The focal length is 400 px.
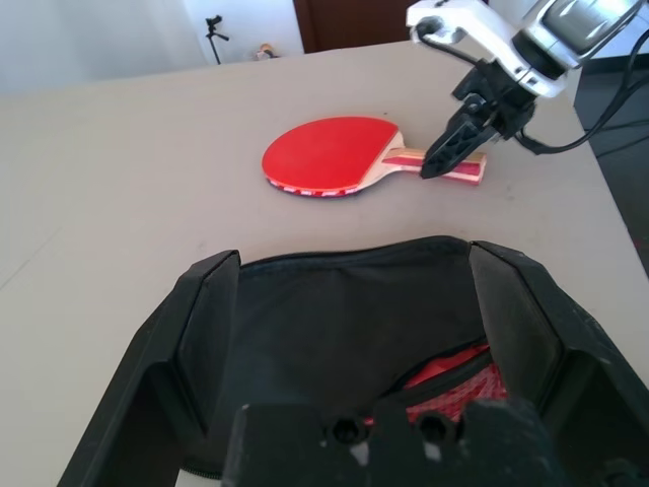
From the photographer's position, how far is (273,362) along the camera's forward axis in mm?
300

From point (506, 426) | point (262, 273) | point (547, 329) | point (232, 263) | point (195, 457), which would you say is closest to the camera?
point (506, 426)

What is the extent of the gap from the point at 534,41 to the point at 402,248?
0.187 metres

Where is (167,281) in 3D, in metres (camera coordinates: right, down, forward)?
(-0.148, 0.034, 0.379)

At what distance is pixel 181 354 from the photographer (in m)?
0.081

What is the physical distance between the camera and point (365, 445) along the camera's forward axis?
0.199ft

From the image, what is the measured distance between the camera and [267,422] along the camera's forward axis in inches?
2.54

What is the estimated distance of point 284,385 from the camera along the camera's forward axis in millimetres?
286

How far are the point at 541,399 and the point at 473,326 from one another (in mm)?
217

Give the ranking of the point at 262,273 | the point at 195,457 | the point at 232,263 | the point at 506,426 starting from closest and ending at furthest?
1. the point at 506,426
2. the point at 232,263
3. the point at 195,457
4. the point at 262,273

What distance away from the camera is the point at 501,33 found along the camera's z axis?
0.313 m

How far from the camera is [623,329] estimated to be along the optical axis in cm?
27.2

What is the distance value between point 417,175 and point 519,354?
368mm

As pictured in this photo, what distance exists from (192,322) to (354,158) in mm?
388

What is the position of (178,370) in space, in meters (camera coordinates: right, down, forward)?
(-0.029, 0.025, 0.080)

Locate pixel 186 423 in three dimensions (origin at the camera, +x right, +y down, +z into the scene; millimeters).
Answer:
(-30, 38, 86)

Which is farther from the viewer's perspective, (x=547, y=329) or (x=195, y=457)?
(x=195, y=457)

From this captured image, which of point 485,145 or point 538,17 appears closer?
point 538,17

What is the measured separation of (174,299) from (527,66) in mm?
320

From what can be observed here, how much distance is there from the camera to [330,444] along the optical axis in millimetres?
61

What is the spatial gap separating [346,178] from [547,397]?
366 mm

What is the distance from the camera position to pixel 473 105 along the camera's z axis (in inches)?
13.75

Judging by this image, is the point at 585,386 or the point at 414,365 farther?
the point at 414,365
